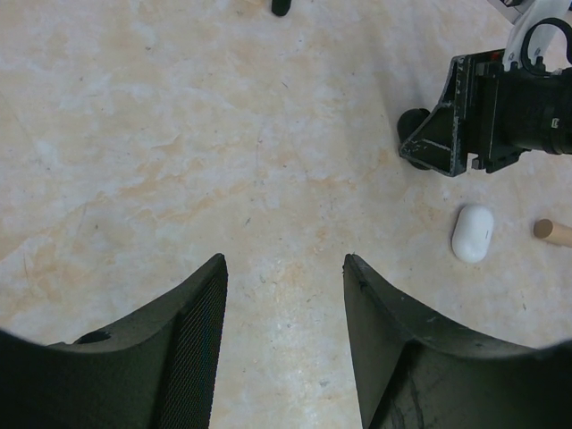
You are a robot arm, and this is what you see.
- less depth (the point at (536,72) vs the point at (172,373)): point at (172,373)
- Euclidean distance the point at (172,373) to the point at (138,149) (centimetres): 28.1
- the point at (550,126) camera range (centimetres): 28.2
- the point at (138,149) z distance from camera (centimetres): 32.3
